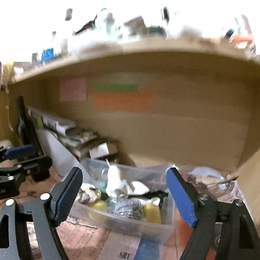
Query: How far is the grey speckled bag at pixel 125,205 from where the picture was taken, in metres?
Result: About 0.225 metres
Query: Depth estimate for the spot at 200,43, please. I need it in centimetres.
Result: About 12.3 centimetres
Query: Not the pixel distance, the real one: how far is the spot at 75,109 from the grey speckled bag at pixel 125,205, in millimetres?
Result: About 408 millimetres
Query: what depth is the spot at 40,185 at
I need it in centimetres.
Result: About 33.0 centimetres
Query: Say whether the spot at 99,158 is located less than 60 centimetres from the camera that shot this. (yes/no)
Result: Yes
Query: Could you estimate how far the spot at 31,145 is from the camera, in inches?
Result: About 7.0 inches
